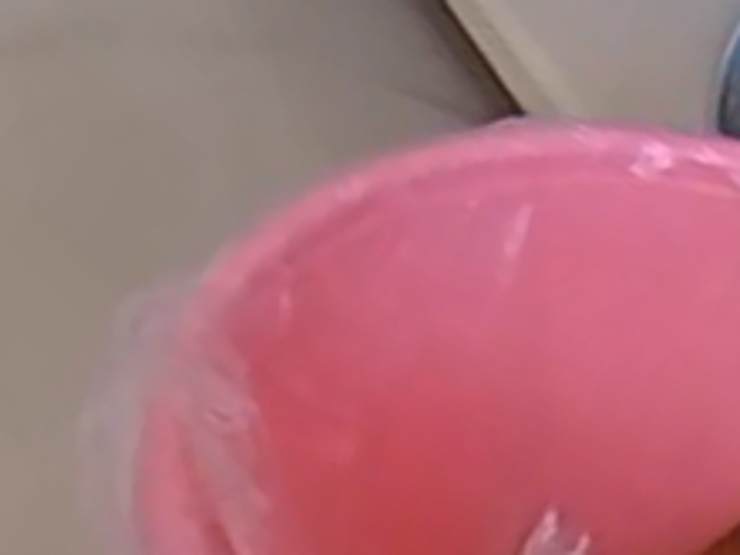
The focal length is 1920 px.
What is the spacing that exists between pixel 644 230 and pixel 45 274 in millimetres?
1691

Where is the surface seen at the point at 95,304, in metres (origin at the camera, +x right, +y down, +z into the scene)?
(-0.312, 0.030, 2.206)

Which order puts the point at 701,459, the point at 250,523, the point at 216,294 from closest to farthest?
1. the point at 250,523
2. the point at 216,294
3. the point at 701,459

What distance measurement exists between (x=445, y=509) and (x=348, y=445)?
5.6cm

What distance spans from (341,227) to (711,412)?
14.3 centimetres

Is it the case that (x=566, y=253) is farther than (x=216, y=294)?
Yes

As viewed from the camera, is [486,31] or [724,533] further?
[486,31]

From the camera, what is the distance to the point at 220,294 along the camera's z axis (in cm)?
50.4

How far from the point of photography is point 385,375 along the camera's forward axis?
0.58 meters

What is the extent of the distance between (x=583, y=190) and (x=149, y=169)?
5.119ft

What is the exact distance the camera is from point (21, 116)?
2.19 metres

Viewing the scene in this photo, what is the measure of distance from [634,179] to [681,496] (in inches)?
4.35

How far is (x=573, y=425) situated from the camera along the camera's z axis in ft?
2.03

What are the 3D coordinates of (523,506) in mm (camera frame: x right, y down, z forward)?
(50, 74, 626)

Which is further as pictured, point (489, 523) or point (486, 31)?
point (486, 31)

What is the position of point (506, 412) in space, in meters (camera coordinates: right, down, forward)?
(0.044, 0.043, 0.615)

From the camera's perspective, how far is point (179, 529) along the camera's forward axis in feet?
1.47

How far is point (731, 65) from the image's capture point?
79.9 cm

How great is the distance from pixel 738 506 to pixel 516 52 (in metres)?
0.32

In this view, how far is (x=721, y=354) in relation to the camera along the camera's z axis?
0.60 metres

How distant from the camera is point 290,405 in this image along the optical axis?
1.769 ft

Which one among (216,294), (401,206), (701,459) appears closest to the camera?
(216,294)

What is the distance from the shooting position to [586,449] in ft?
2.04
